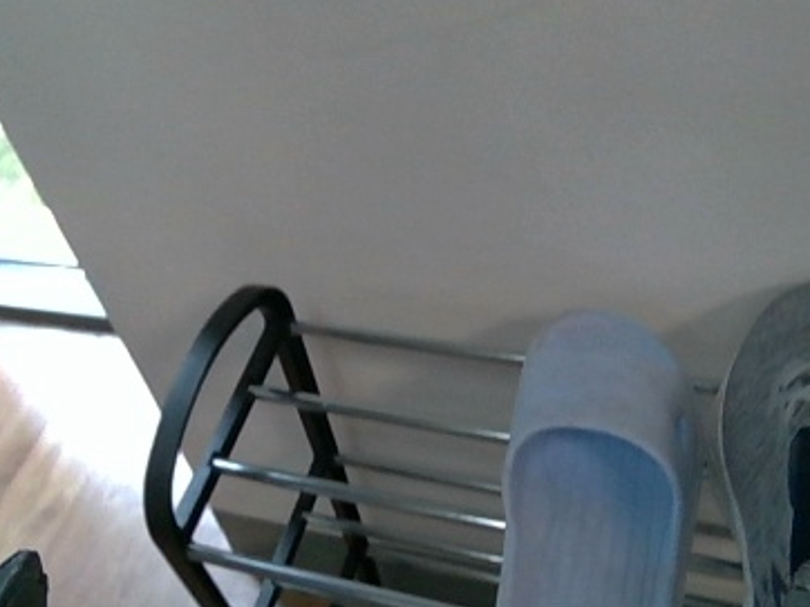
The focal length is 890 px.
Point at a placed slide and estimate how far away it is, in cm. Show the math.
Location: (591, 520)
Edges: (507, 518), (691, 537)
Apparent size = sqrt((691 - 507)**2 + (537 - 518)**2) = 185 px
Real size ~ 9.0 cm
Depth = focal length * real size / apparent size = 890 * 9.0 / 185 = 43.3 cm
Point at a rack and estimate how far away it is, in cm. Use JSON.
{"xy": [215, 453], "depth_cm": 53.6}
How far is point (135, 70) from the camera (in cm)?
48.7
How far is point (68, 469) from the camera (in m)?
1.229
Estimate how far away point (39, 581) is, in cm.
9.6
